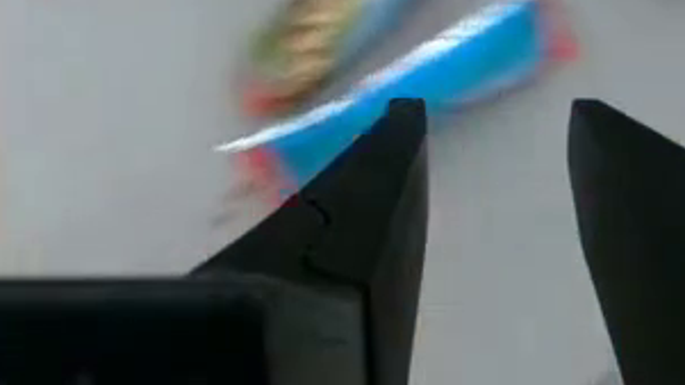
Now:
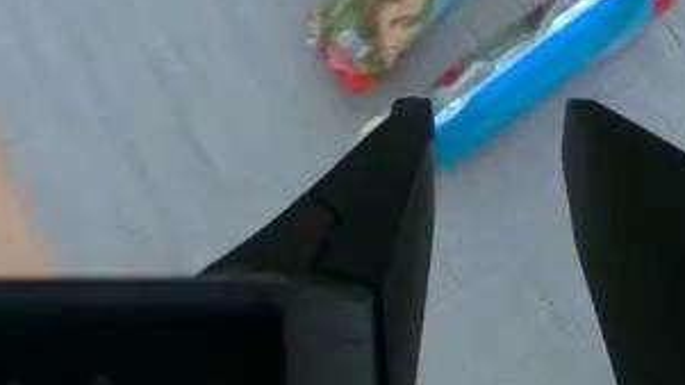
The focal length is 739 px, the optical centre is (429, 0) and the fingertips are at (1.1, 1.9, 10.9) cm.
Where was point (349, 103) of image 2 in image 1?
[256, 120]
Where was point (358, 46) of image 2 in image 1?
[271, 73]
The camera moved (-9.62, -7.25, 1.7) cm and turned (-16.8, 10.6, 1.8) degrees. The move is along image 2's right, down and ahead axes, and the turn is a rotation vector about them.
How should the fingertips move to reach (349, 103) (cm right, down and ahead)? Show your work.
In image 1: (256, 120)
Lens distortion: small
Without the rotation = (256, 120) rotated by (16.8, -10.6, -1.8) degrees = (105, -90)
Shift in x = 105 − 349 = -244 px
Pixels from centre = 105 − 429 = -324 px
Depth = (focal length × move right − pixels from centre × move ahead) / shift = (739 × (-9.62) − (-324) × 1.7) / (-244) = (-7109.18 − (-550.8)) / (-244) = -6558.38 / (-244) = 26.9 cm
Right of the camera = (x − centre x) × depth / focal length = (349 − 429) × 26.9 / 739 = -2.9 cm
Down from the camera = (y − centre y) × depth / focal length = (103 − 0) × 26.9 / 739 = 3.7 cm
From the fingertips = (right, down, depth) − fingertips = (-2.9, 3.7, 26.9) − (1.1, 1.9, 10.9) = (-4.0, 1.8, 16.0) cm
Between the fingers? no
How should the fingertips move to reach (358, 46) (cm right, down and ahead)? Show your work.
In image 1: (271, 73)
Lens distortion: small
Without the rotation = (271, 73) rotated by (16.8, -10.6, -1.8) degrees = (115, -141)
Shift in x = 115 − 358 = -243 px
Pixels from centre = 115 − 429 = -314 px
Depth = (focal length × move right − pixels from centre × move ahead) / shift = (739 × (-9.62) − (-314) × 1.7) / (-243) = (-7109.18 − (-533.8)) / (-243) = -6575.38 / (-243) = 27.1 cm
Right of the camera = (x − centre x) × depth / focal length = (358 − 429) × 27.1 / 739 = -2.6 cm
Down from the camera = (y − centre y) × depth / focal length = (46 − 0) × 27.1 / 739 = 1.7 cm
From the fingertips = (right, down, depth) − fingertips = (-2.6, 1.7, 27.1) − (1.1, 1.9, 10.9) = (-3.7, -0.2, 16.2) cm
Between the fingers? no
